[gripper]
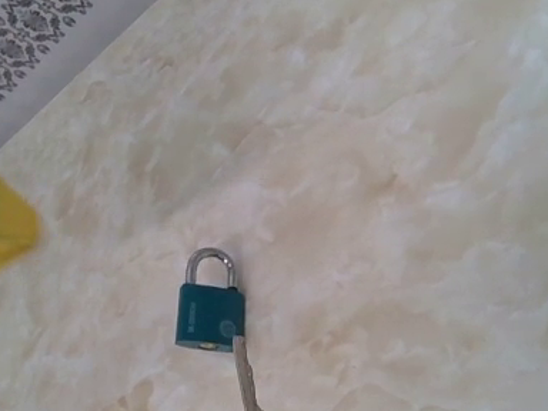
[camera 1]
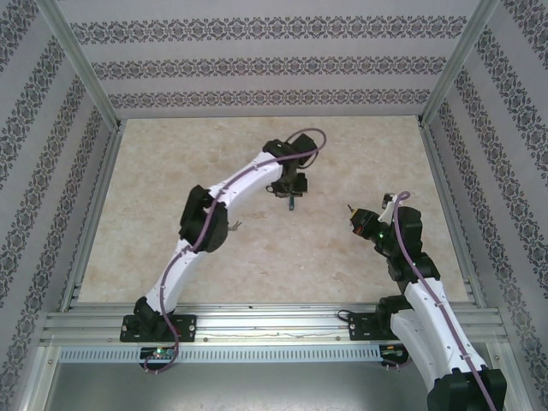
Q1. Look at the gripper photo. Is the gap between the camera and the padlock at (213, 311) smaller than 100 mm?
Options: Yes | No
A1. No

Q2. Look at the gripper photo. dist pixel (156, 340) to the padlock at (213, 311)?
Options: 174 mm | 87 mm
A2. 87 mm

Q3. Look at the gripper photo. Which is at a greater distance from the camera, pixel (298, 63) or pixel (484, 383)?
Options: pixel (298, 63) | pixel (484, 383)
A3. pixel (298, 63)

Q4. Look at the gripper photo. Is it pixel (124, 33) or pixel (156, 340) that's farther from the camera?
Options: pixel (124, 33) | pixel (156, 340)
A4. pixel (124, 33)

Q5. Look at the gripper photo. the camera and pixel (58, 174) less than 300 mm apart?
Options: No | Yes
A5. No

